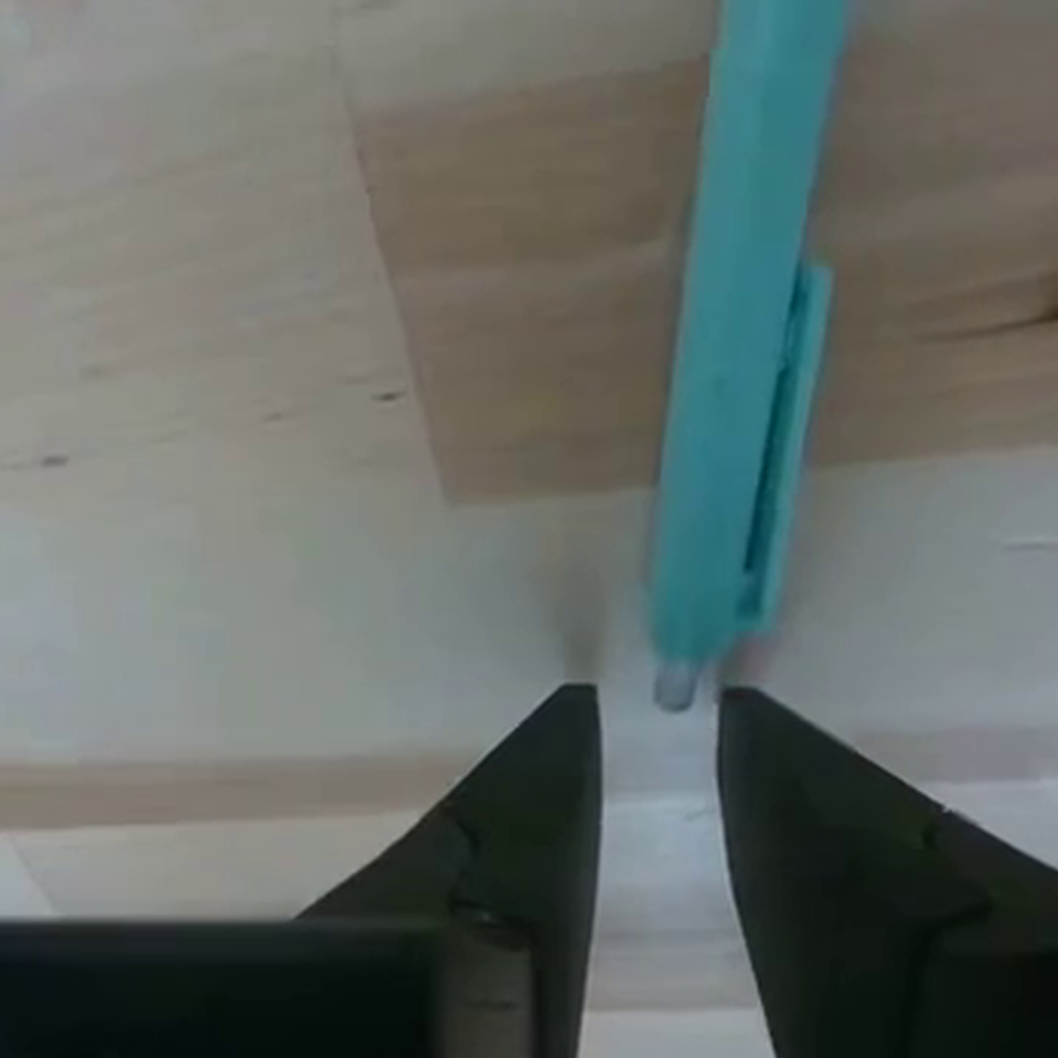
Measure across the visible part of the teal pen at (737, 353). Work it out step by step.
Physical span ≈ 1.3 cm
Edges: (676, 345), (820, 364)
Span in the image = sqrt((820 - 676)^2 + (364 - 345)^2) = 145 px
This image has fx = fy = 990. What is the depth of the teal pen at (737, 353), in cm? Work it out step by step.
Distance from the camera = focal length * physical span / span in the image = 990 * 1.3 / 145 = 8.9 cm
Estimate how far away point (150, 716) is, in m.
0.122
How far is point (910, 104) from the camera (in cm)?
7.9
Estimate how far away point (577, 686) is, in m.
0.105
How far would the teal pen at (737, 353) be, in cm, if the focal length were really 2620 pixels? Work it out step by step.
Distance from the camera = focal length * physical span / span in the image = 2620 * 1.3 / 145 = 23.5 cm
